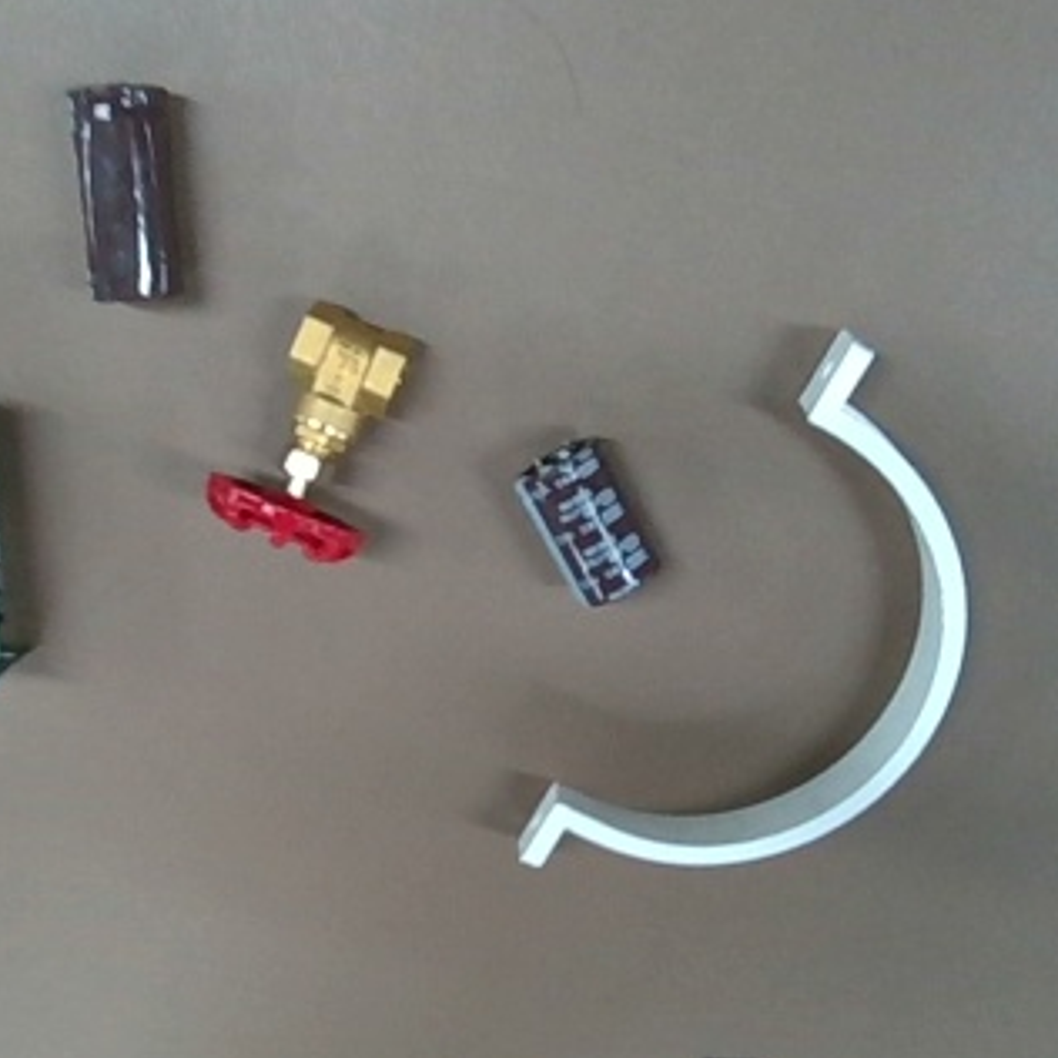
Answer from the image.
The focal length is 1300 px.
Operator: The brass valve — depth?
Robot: 395 millimetres
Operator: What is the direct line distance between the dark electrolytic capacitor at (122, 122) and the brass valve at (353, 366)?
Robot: 97 millimetres
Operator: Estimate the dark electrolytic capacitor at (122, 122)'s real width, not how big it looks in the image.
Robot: 28 millimetres
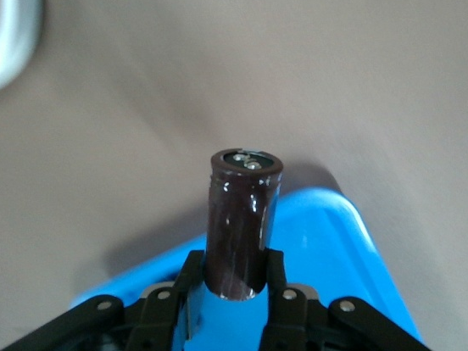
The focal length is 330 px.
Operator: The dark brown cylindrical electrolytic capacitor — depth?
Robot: 127 millimetres
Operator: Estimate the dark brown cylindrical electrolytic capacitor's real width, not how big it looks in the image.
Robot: 26 millimetres
